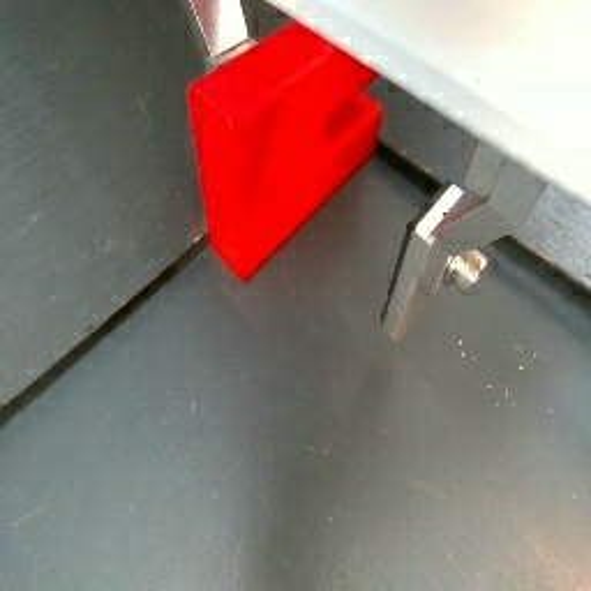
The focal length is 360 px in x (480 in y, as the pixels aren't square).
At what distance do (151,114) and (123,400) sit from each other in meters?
0.09

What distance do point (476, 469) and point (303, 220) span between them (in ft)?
0.36

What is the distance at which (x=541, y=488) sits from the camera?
0.13 meters

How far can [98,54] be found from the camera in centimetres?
13.8

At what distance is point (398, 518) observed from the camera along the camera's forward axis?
0.405 feet

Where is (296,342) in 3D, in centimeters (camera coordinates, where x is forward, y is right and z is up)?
(15.3, 0.3, -1.4)

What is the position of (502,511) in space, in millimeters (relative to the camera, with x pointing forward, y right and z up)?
(126, 75, -56)

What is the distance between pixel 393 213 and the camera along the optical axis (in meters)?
0.19

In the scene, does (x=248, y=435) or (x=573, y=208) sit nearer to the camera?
(x=248, y=435)

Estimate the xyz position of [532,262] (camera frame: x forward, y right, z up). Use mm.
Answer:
(173, 118, 13)

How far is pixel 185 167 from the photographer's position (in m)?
0.16

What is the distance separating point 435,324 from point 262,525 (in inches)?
3.78

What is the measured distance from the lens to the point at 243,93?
4.75 inches

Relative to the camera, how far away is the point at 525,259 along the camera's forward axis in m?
0.18

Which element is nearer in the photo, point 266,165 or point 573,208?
point 266,165

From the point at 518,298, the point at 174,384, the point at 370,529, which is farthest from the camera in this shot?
the point at 518,298

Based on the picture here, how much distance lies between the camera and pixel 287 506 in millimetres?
124

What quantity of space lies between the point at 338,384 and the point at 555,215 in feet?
0.38

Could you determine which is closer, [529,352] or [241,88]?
[241,88]

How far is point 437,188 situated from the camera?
0.637 feet

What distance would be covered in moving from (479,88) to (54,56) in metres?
0.14

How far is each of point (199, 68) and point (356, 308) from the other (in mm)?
107

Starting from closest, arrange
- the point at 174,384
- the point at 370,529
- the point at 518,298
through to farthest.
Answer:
the point at 370,529 → the point at 174,384 → the point at 518,298
